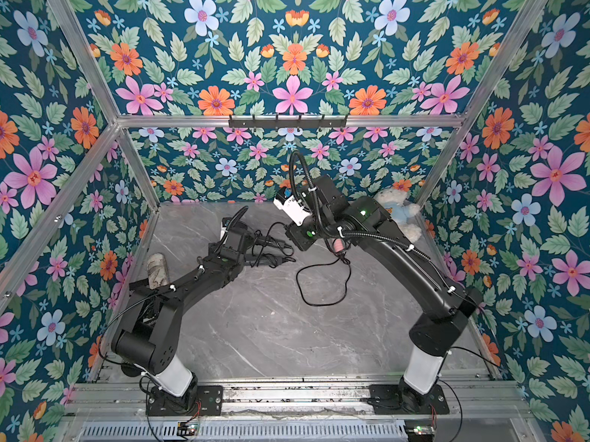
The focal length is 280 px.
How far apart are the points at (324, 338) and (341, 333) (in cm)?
5.9
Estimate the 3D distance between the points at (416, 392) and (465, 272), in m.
0.549
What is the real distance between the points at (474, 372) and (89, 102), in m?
1.416
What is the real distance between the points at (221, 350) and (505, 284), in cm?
87.5
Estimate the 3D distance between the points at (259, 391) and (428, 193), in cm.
102.3
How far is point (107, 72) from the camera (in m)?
0.840
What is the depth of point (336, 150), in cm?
106.4
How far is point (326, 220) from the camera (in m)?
0.548
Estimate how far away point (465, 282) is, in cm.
98.8
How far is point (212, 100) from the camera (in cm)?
90.4
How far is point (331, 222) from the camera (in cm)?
52.5
